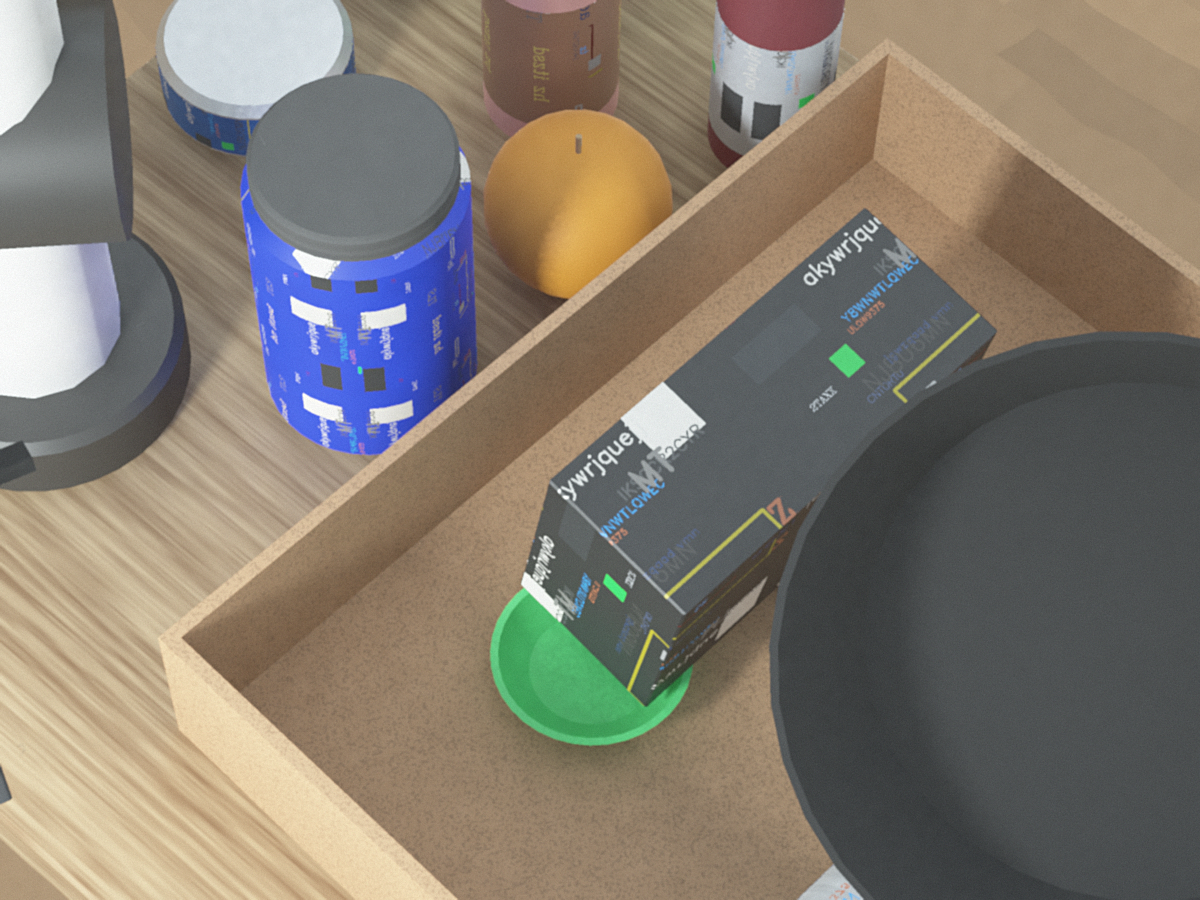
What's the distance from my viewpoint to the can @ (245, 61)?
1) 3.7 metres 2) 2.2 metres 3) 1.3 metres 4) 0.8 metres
3)
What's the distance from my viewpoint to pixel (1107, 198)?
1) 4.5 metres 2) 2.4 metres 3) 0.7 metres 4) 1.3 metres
2)
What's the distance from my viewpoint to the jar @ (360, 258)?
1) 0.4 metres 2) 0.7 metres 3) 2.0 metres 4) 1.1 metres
4)
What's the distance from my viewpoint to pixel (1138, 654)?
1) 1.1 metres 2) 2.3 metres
1)
